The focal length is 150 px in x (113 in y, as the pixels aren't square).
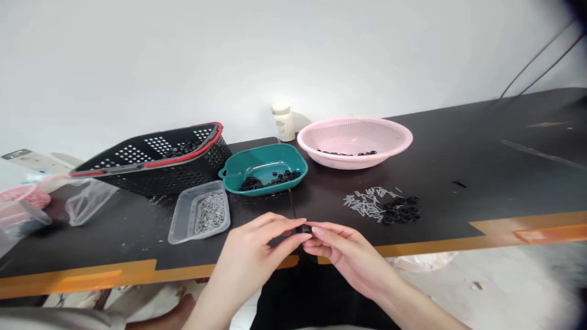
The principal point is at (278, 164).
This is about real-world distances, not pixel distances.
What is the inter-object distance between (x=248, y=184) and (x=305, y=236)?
262 millimetres

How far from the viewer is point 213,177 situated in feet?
1.38

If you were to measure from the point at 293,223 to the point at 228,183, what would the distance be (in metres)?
0.22

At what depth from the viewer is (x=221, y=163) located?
0.44 meters

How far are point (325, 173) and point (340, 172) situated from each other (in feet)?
0.14

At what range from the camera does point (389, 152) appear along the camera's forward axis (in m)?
0.32

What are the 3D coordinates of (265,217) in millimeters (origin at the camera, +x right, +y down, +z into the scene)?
(-17, 89, 185)

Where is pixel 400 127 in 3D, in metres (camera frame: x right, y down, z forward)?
(0.330, -0.134, 0.399)

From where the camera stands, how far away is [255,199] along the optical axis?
39.9 cm

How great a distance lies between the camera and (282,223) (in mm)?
180

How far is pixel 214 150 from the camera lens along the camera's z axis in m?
0.41

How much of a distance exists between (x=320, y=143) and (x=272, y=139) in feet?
0.87

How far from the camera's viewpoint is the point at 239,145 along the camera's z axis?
0.77 metres

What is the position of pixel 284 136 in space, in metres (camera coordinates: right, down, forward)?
(0.022, -0.153, 0.596)

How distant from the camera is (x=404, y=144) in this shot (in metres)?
0.34

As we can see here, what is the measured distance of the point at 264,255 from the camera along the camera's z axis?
0.514ft

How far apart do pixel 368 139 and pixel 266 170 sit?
0.34m
